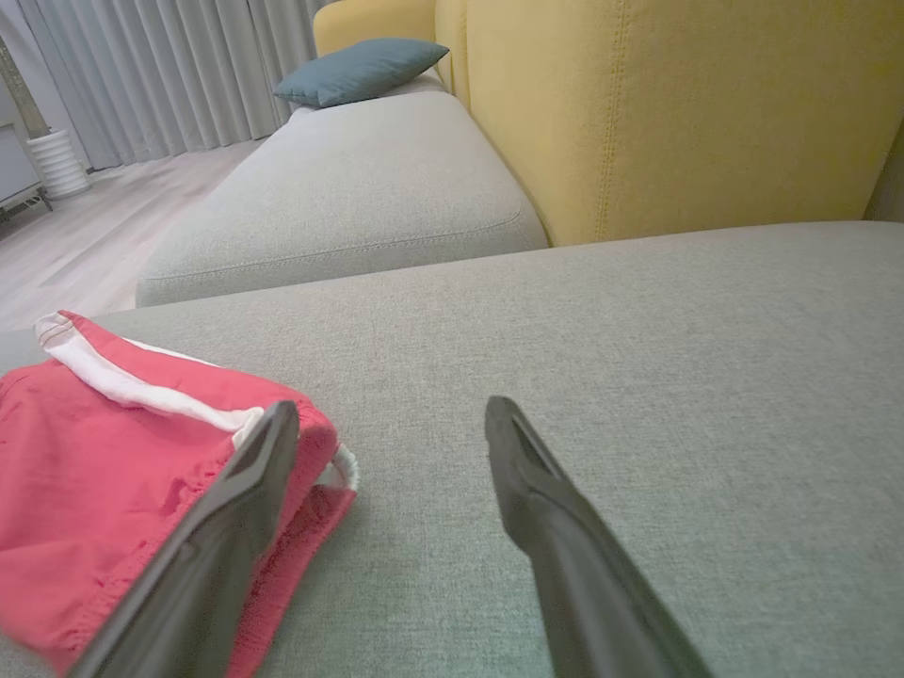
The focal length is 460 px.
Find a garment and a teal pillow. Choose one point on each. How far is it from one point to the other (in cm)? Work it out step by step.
Garment: pixel (47, 505), depth ≈ 19.5 cm
Teal pillow: pixel (378, 64), depth ≈ 145.1 cm
Difference in the image plane ≈ 105.3 cm
Depth difference = 145.1 − 19.5 = 125.6 cm
Straight-line distance = √(difference in the image plane² + depth difference²) = √(105.3² + 125.6²) = 163.9 cm
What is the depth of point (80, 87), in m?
3.274
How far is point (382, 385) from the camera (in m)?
0.256
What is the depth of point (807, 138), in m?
0.411
